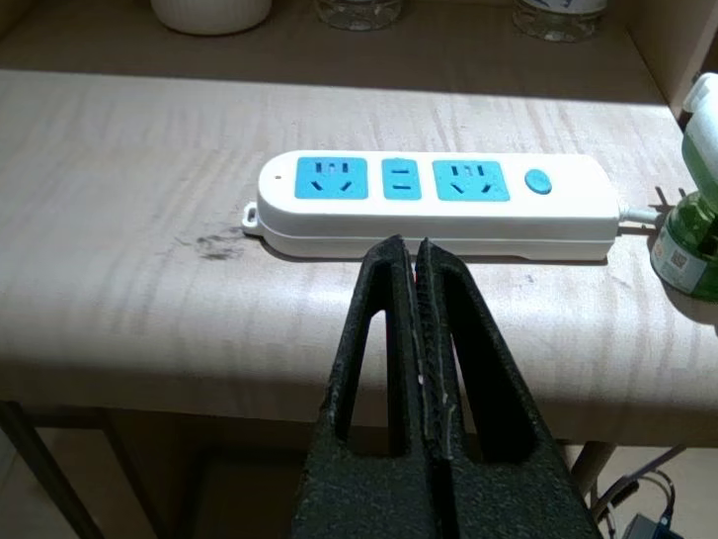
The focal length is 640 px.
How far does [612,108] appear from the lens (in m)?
0.415

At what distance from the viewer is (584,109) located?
1.356 ft

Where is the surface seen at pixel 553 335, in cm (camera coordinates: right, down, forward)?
(8.5, 2.9, 27.4)

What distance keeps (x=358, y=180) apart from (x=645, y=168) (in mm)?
188

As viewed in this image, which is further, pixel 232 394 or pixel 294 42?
pixel 294 42

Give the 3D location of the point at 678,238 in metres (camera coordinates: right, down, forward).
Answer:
(0.146, -0.014, 0.287)

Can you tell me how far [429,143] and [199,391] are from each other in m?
0.202

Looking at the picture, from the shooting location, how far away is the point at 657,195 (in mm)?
347

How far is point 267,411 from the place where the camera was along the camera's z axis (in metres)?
0.278

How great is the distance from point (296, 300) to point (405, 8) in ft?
1.112

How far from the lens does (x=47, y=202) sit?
330 millimetres

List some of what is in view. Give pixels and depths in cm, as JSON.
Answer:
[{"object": "white power strip", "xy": [434, 202], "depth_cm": 27.5}]

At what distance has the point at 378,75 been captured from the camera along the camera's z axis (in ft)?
1.442

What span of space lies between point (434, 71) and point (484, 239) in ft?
0.672

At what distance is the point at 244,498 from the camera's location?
91.4 cm

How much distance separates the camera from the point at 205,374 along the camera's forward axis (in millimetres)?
272

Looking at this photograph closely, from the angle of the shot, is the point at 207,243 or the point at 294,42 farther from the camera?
the point at 294,42

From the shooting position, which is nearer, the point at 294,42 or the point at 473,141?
the point at 473,141
